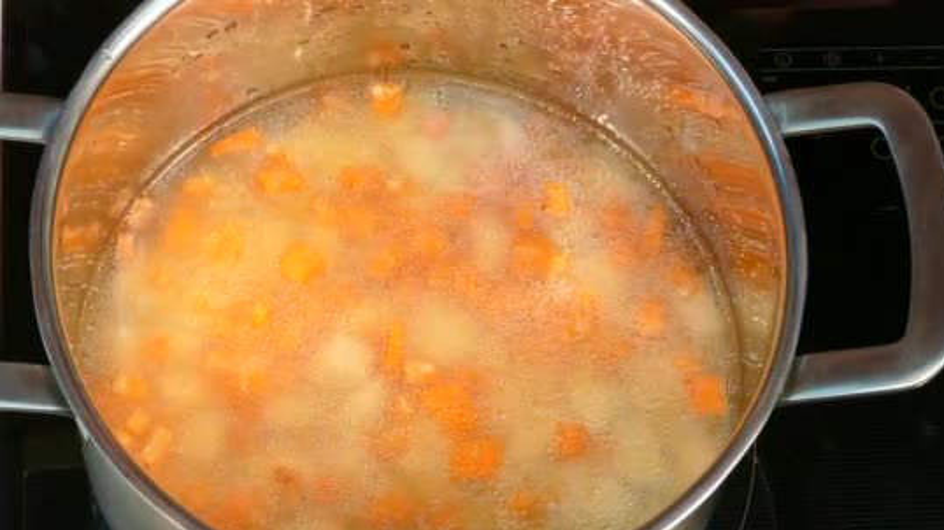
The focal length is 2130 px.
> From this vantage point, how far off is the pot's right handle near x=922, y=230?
66.4 cm.
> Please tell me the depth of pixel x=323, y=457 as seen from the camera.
72.1 cm.
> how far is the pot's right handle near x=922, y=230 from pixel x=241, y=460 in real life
23.7 cm.
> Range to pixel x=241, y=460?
71.5 cm.
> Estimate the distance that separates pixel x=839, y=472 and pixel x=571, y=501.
9.3 cm.
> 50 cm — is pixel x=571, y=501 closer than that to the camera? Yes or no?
No.
